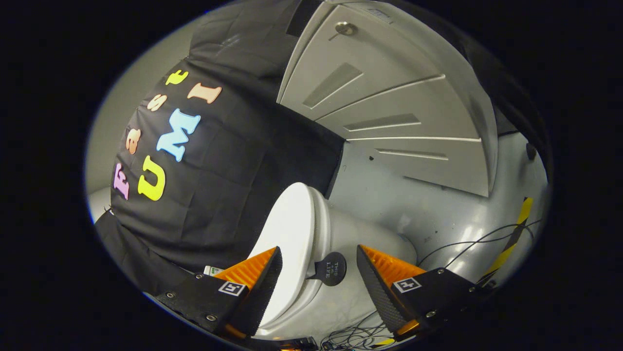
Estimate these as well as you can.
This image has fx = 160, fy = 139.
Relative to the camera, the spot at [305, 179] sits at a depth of 116.2 cm.
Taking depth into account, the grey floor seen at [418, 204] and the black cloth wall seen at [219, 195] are 109.4 cm apart.
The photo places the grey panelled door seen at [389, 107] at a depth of 20.7 cm.
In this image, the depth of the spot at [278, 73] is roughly 78.9 cm.
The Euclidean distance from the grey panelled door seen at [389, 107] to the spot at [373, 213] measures 58.3 cm.
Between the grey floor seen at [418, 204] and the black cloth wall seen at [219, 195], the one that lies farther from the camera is the black cloth wall.
